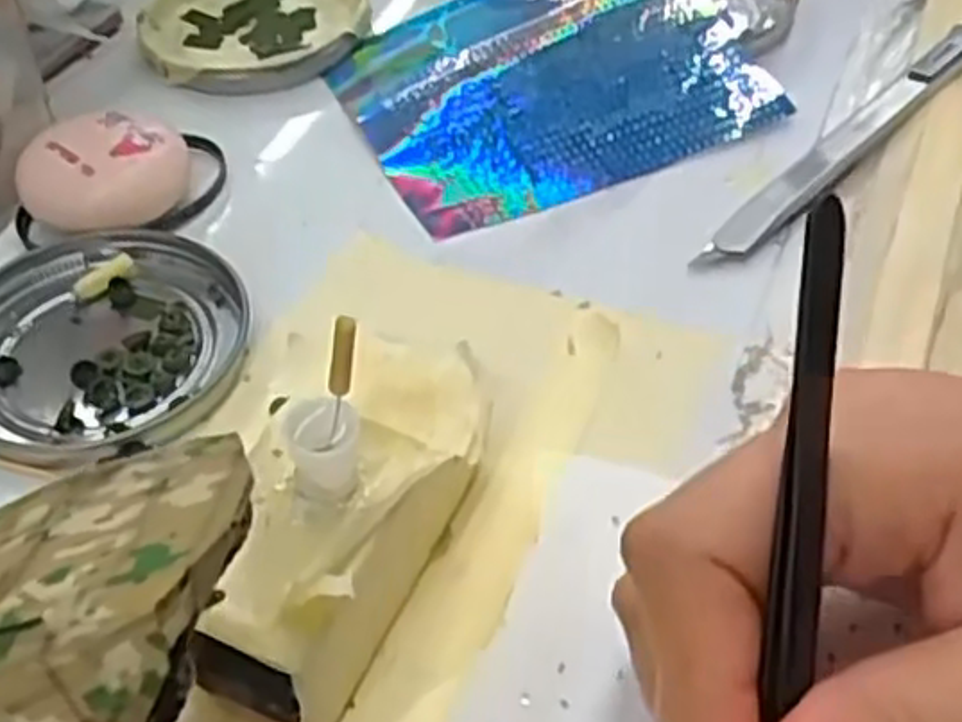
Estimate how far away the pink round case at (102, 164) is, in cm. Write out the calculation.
Edge pixels: (15, 171), (191, 171)
Real span: about 5.1 cm
Span in the image = 191 - 15 = 176 px
Focal length: about 1140 px
Depth = focal length * real span / span in the image = 1140 * 5.1 / 176 = 33.0 cm
